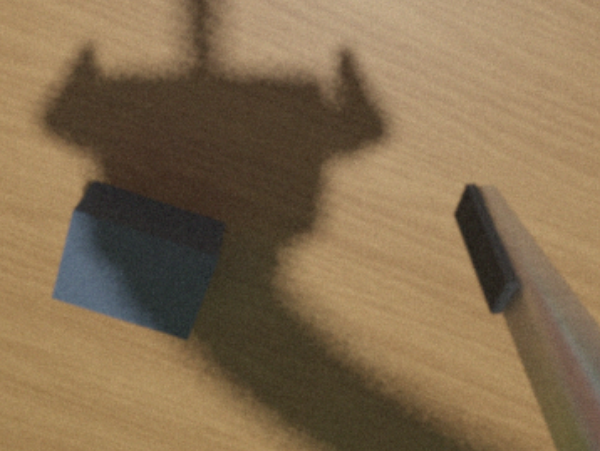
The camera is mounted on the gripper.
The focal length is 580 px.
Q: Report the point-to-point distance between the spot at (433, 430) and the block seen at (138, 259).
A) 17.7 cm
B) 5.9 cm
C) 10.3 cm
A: A
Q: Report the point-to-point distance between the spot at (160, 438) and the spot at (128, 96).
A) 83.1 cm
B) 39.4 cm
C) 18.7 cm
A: C
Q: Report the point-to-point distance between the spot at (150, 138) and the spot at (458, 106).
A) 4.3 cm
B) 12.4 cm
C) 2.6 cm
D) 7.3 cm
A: B
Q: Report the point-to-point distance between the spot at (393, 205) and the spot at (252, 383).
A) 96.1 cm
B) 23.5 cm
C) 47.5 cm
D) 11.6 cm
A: D
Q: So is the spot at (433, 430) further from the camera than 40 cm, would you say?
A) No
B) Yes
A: A
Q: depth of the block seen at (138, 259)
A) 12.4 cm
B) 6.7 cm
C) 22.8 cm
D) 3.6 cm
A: C
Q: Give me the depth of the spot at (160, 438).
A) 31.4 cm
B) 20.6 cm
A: A
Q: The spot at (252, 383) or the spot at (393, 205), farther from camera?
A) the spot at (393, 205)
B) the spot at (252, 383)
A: B
